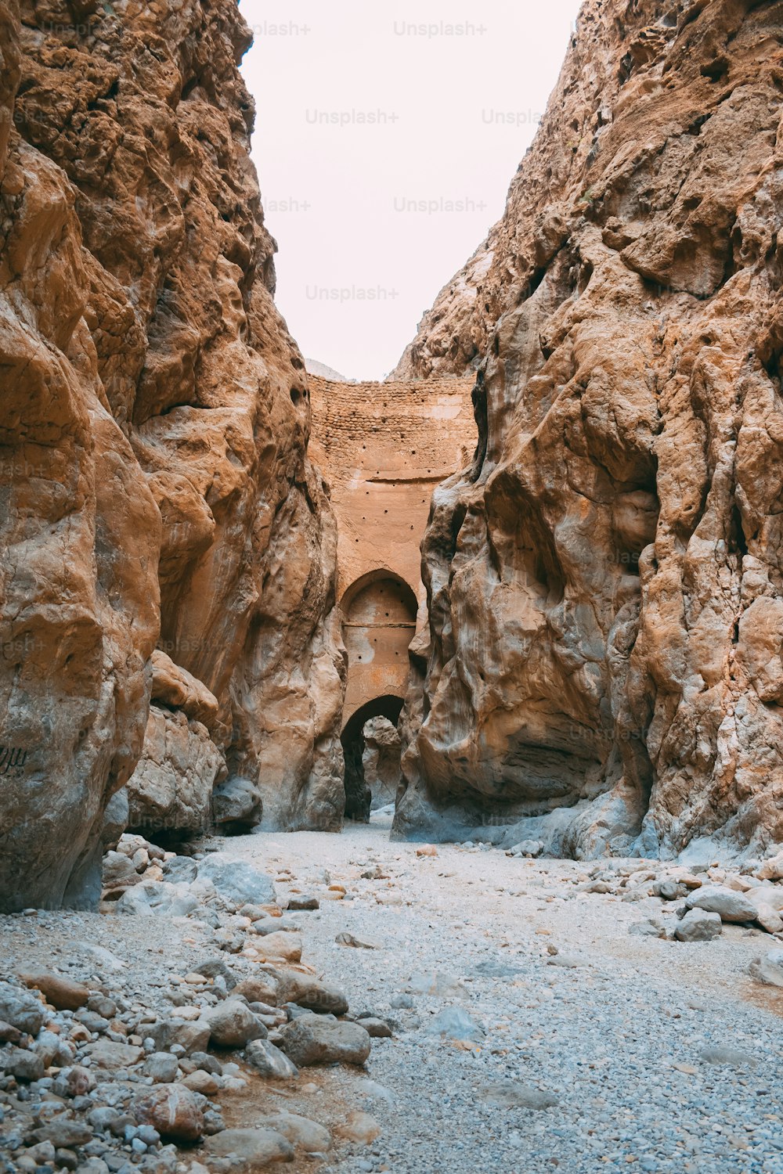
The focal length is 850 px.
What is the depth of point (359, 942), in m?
4.578
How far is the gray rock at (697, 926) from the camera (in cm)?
477.7
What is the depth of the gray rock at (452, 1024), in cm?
329.1
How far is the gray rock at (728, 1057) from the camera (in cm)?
300.2
